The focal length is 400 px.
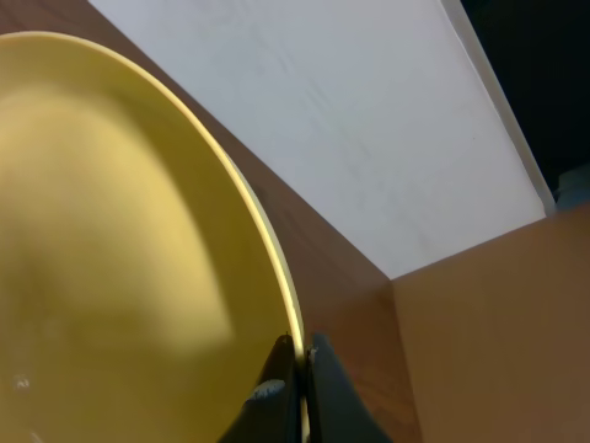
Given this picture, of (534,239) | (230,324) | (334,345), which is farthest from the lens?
(534,239)

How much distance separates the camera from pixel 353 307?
2.402 feet

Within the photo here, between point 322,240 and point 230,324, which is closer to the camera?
point 230,324

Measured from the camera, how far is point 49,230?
141 mm

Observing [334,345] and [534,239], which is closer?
[334,345]

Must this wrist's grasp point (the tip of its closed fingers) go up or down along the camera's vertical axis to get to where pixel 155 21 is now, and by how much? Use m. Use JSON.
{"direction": "up", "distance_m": 0.304}

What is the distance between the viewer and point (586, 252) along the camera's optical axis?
2.334 ft

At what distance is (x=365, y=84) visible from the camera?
0.61 m

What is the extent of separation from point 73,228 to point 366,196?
2.198 feet

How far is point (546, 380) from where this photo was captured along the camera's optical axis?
0.64m

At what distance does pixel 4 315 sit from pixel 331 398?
0.487ft

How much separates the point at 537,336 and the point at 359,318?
302 millimetres

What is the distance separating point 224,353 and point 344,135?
59.4 cm

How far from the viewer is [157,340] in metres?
0.13

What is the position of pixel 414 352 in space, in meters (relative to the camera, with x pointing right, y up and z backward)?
(0.240, -0.262, -0.800)

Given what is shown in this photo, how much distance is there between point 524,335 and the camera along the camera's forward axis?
0.70m

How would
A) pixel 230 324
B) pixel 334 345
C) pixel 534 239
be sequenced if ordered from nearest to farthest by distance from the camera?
pixel 230 324 → pixel 334 345 → pixel 534 239

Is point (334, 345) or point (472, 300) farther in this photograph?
point (472, 300)

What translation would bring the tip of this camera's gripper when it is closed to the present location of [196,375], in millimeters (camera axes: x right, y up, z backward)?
(-31, -16, -34)

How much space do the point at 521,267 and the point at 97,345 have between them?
807 millimetres

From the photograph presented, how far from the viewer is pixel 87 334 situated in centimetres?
14.4

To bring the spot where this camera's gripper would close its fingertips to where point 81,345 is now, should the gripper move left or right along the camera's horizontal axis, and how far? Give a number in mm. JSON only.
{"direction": "left", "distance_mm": 78}

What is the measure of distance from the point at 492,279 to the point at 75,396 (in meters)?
0.80

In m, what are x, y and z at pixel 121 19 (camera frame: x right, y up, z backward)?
(-0.235, 0.273, -0.531)

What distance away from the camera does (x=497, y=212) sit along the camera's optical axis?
79.6cm

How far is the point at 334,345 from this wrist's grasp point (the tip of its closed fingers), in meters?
0.55

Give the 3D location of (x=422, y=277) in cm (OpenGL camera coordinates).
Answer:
(28.4, -12.5, -89.3)
